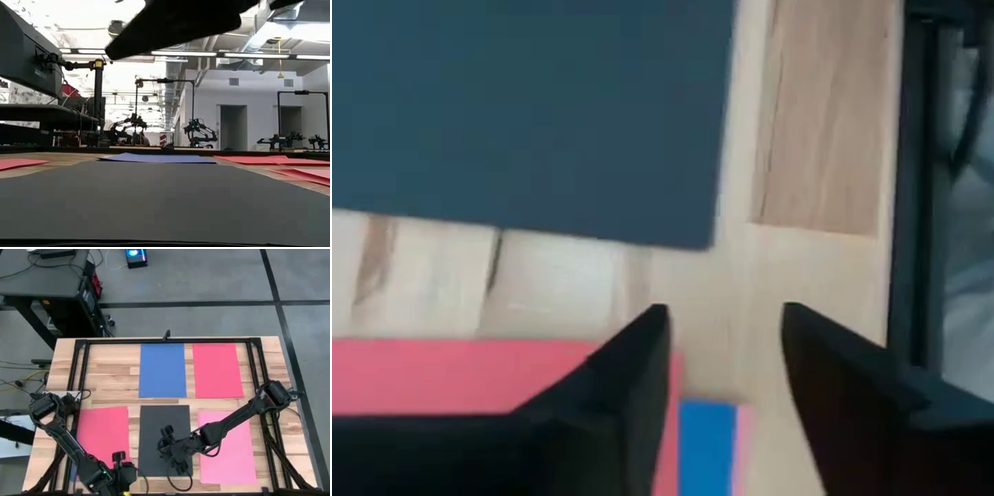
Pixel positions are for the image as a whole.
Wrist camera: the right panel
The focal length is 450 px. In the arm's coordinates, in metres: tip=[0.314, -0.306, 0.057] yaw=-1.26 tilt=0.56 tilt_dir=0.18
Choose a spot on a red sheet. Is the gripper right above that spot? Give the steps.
Red sheet: pixel (423, 392)
Where the gripper would land: (707, 332)
Error right in the picture ≈ -0.095 m
Error up in the picture ≈ -0.021 m
Picture right, in the arm's axes = (cos(yaw), sin(yaw)) = (cos(-1.26), sin(-1.26)) = (0.306, -0.952)
Picture up, in the arm's axes = (-sin(yaw), cos(yaw)) = (0.952, 0.306)
Move = error right · picture right + error up · picture up = -0.095 · (0.306, -0.952) + (-0.021) · (0.952, 0.306) = (-0.049, 0.084) m
New position = tip + move = (0.314, -0.306) + (-0.049, 0.084) = (0.265, -0.222) m
Length of the move = √((-0.049)² + 0.084²) = 0.097 m
Lined up (within 0.02 m)? 0.097 ≥ 0.02, so no
